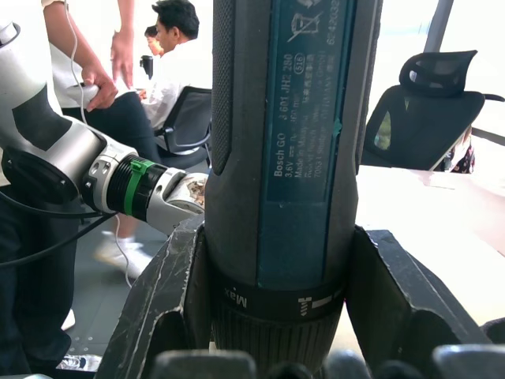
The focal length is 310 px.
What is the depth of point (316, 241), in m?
0.068
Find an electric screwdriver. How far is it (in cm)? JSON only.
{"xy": [293, 58], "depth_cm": 5.8}
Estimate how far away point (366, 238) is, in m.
0.074
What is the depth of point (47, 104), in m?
0.254
